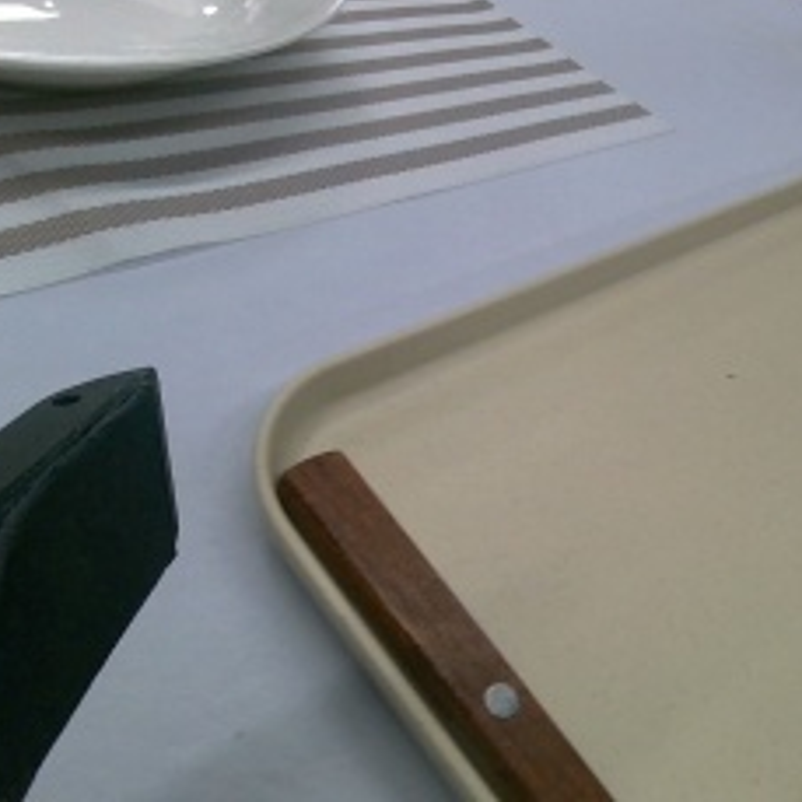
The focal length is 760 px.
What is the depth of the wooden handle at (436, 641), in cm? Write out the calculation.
Physical span ≈ 1.5 cm
Opposite edges: (403, 668), (470, 616)
Span in the image = √((470 − 403)² + (668 − 616)²) = 85 px
Distance = focal length × physical span ÷ span in the image = 760 × 1.5 ÷ 85 = 13.4 cm
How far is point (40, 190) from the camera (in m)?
0.216
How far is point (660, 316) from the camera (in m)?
0.239
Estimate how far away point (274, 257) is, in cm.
22.1
